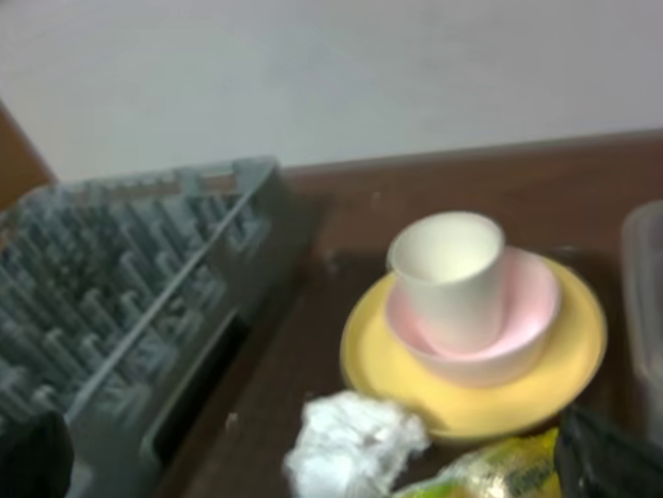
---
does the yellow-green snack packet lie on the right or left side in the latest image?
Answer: right
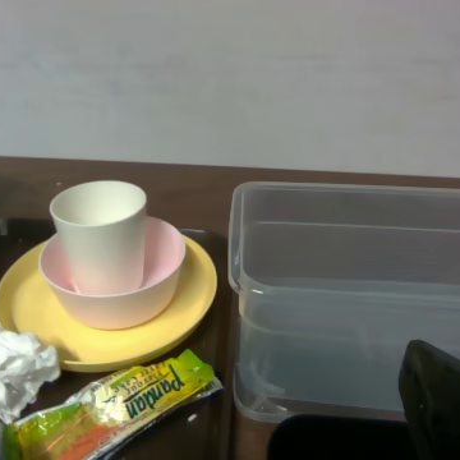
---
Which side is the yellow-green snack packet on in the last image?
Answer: left
